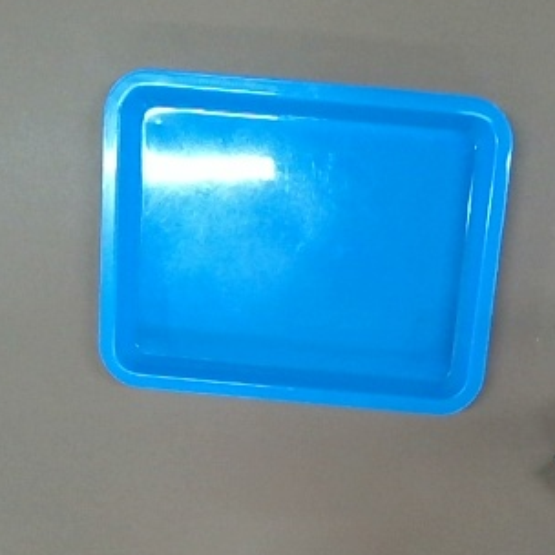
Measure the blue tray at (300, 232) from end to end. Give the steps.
Physical size ≈ 33.2 cm
Endpoints: (102, 224), (497, 258)
Size in pixels = √((497 - 102)² + (258 - 224)²) = 396 px
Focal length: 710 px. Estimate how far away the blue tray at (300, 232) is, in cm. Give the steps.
Distance from the camera = focal length · physical size / size in pixels = 710 · 33.2 / 396 = 59.5 cm
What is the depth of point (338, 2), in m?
0.581
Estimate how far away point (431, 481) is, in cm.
66.2
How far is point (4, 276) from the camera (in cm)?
62.8
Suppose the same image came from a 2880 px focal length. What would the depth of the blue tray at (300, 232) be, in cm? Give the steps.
Distance from the camera = focal length · physical size / size in pixels = 2880 · 33.2 / 396 = 241.5 cm
